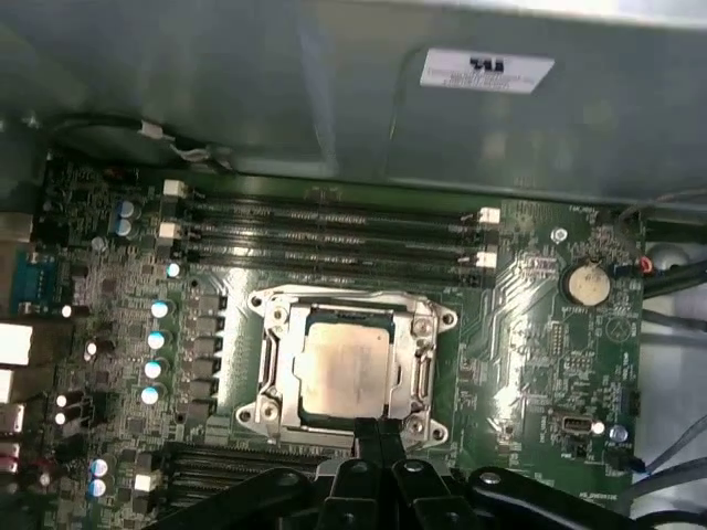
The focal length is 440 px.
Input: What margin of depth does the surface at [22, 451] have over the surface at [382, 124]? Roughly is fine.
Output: Roughly 51 millimetres farther from the camera.
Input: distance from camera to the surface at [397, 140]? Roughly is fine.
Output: I'd estimate 163 millimetres.
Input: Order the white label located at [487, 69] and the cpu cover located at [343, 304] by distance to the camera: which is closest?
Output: The nearer one is the white label.
